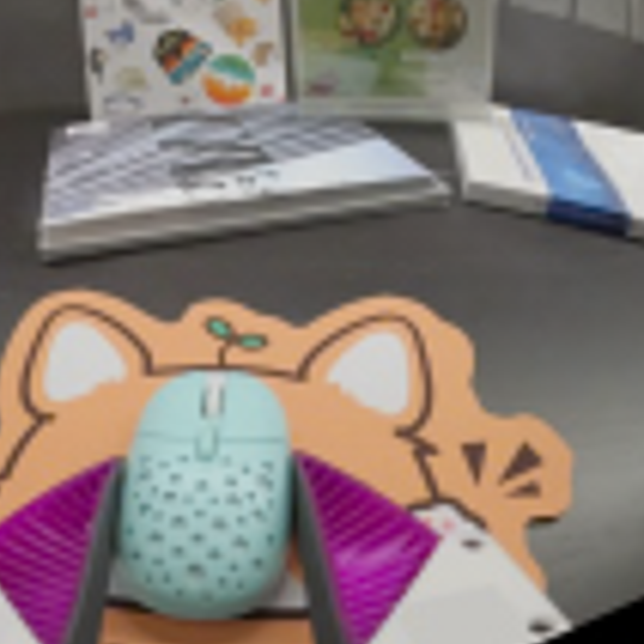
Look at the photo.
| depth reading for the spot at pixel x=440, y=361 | 0.268 metres |
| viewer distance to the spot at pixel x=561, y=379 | 0.271 metres |
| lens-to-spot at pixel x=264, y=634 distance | 0.157 metres |
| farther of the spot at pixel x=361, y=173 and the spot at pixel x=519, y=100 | the spot at pixel x=519, y=100 |
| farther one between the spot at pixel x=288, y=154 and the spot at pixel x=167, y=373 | the spot at pixel x=288, y=154 |
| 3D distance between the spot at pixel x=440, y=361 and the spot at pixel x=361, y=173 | 0.199 metres |
